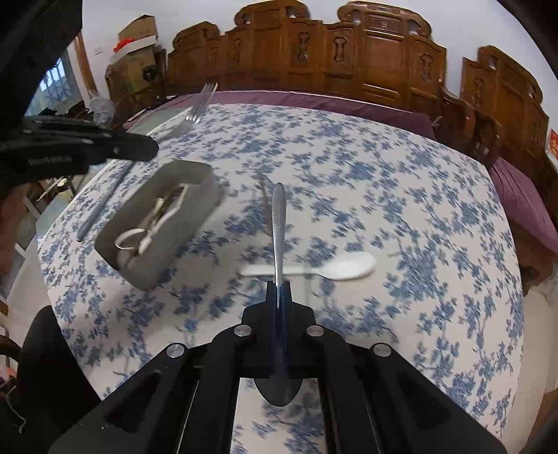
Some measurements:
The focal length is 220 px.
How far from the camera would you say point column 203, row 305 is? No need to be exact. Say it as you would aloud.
twenty-three centimetres
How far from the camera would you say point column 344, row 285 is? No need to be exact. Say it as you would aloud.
twenty-three centimetres
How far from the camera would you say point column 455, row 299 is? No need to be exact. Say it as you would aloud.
twenty centimetres
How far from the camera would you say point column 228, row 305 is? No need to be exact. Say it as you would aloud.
twenty-three centimetres
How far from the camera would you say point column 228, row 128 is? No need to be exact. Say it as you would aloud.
fifty-two centimetres
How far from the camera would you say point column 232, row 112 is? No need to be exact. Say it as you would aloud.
sixty centimetres
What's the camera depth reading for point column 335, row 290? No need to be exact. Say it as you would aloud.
twenty-three centimetres
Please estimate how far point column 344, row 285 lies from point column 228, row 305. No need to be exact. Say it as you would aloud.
thirteen centimetres
